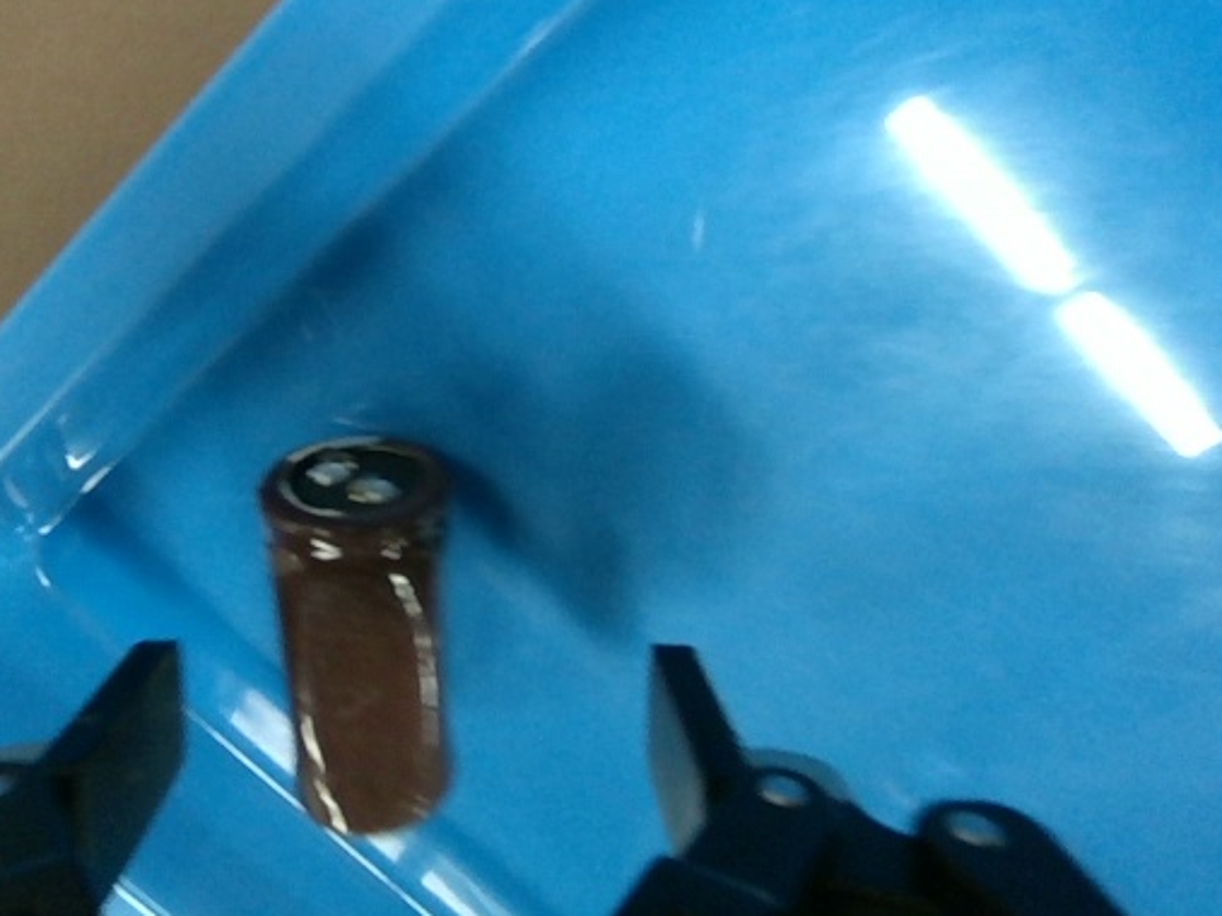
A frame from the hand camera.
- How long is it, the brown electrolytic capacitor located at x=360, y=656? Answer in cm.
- around 6.6 centimetres
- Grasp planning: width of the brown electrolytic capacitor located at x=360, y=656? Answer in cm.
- around 2.5 centimetres
